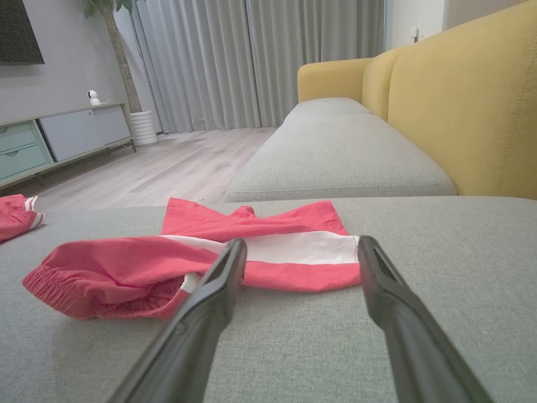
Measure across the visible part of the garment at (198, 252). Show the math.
True size ~ 29.5 cm
Opposite edges: (23, 283), (343, 228)
Apparent size = sqrt((343 - 23)**2 + (283 - 228)**2) = 325 px
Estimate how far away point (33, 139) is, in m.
1.854
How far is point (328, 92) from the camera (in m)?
2.635
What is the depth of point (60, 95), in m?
2.393
